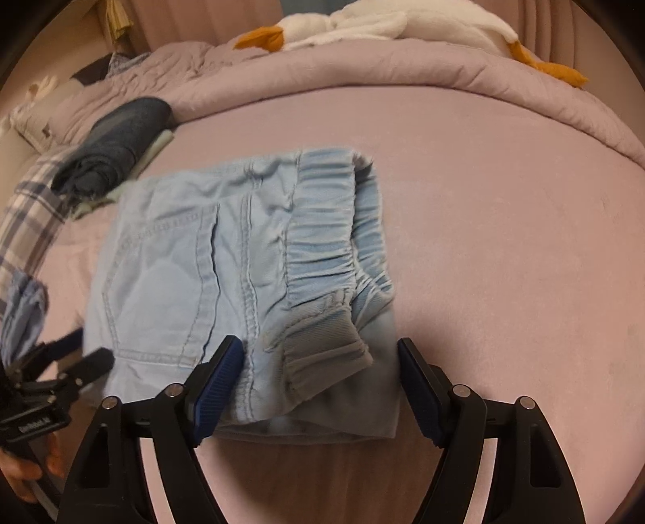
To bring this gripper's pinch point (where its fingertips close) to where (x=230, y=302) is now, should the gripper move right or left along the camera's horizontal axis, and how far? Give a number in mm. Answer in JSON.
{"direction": "left", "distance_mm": 46}

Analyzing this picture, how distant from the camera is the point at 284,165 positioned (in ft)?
0.411

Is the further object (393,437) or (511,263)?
(511,263)

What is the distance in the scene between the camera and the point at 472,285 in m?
0.122

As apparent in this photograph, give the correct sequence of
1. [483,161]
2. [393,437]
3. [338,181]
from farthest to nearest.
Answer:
[483,161] → [338,181] → [393,437]

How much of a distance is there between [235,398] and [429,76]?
1.346 feet

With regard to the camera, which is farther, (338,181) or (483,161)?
(483,161)

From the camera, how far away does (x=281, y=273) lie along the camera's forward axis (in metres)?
0.103

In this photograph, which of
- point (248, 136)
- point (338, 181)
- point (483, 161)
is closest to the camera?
point (338, 181)

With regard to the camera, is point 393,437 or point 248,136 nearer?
point 393,437

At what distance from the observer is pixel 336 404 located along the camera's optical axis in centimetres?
8.9

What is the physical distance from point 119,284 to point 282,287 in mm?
128

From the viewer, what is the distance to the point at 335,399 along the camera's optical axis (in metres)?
0.090

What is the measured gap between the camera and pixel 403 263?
0.137 meters

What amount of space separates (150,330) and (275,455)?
0.097 metres

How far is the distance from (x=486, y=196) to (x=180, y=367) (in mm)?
228

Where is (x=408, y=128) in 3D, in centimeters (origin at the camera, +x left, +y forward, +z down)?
(-8.7, 20.9, -14.7)

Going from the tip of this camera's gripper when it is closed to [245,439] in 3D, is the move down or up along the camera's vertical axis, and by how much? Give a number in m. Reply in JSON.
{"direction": "down", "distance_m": 0.041}

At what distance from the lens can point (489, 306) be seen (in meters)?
0.114

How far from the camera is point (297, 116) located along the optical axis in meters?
0.257

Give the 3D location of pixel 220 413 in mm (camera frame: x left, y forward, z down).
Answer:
(37, 75, 51)

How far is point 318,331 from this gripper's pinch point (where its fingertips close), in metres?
0.047

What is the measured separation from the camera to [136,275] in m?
0.133

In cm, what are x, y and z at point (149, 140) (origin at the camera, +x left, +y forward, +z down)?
(26.9, 27.4, -20.8)

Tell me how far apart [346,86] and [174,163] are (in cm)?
26.4

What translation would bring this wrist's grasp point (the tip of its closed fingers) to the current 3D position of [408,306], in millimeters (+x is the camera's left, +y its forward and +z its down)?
(-44, -5, -20)

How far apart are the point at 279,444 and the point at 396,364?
0.212 feet
